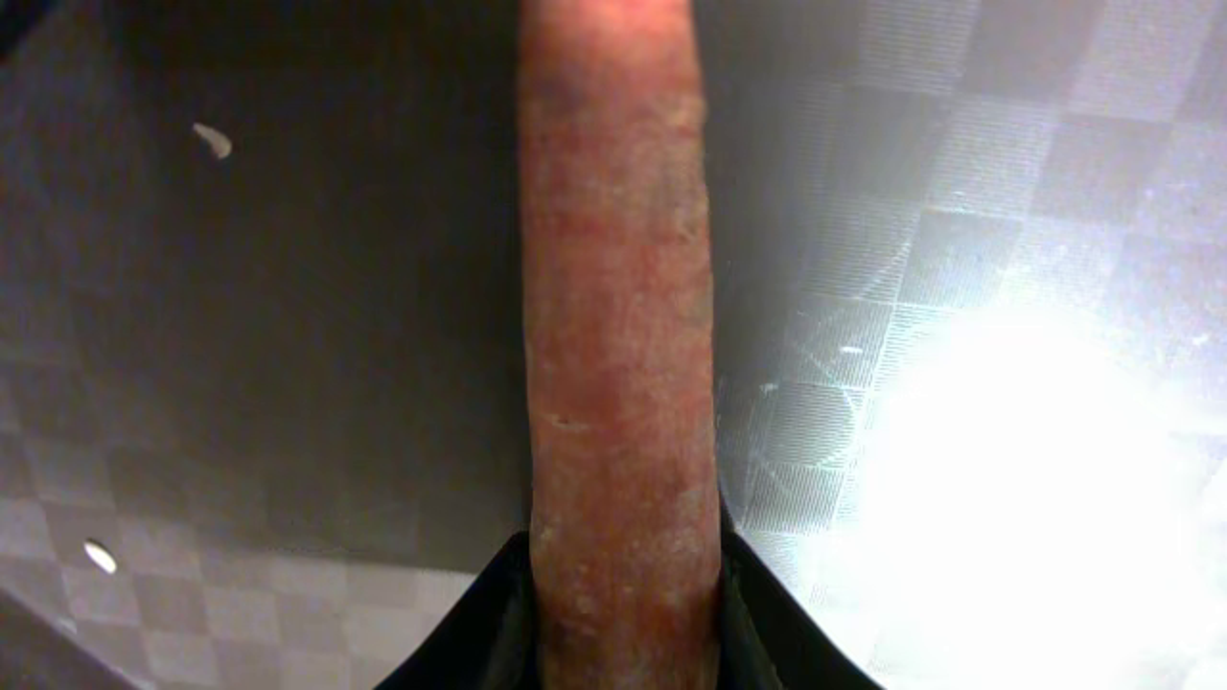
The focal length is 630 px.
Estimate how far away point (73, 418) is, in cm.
9.3
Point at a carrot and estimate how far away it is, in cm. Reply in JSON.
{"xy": [624, 543], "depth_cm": 7.4}
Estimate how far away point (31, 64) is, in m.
0.075
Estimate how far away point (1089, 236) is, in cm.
7.7
